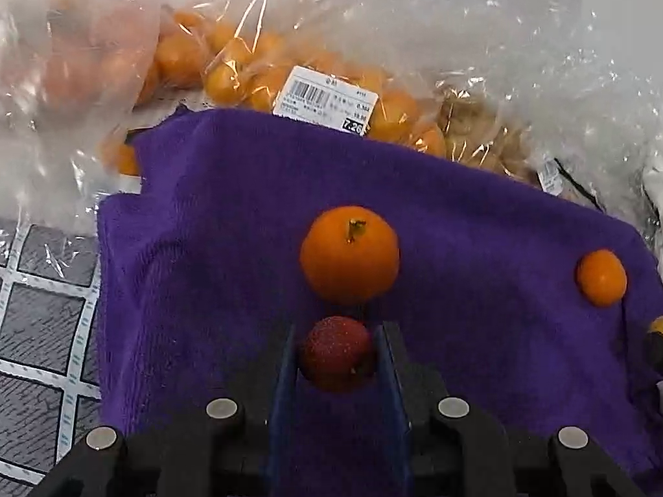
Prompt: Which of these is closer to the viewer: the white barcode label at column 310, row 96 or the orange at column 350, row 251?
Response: the orange

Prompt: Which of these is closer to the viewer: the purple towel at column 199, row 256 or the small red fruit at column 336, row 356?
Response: the small red fruit

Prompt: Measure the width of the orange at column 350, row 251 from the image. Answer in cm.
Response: 4.1 cm

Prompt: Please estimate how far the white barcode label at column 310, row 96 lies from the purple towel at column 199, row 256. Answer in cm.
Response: 13.9 cm

